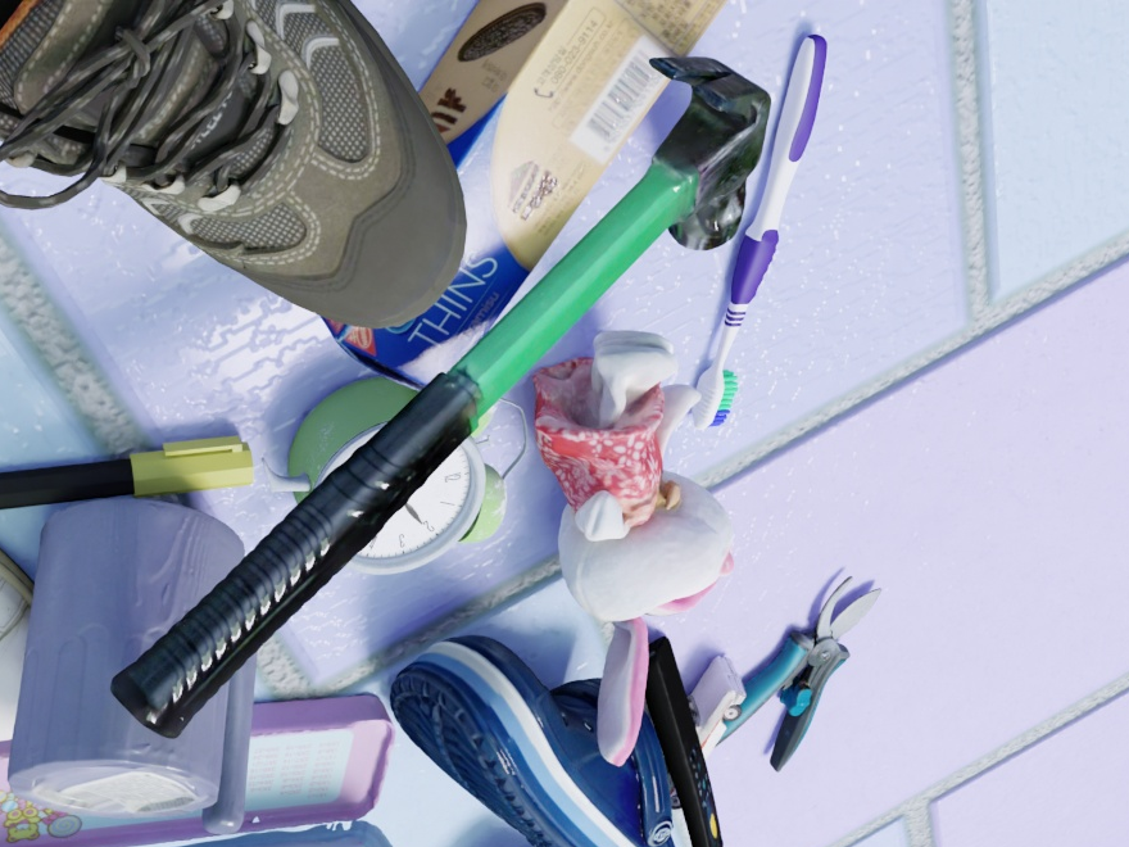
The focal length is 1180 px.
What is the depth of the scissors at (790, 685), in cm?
71.6
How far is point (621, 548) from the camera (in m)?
0.504
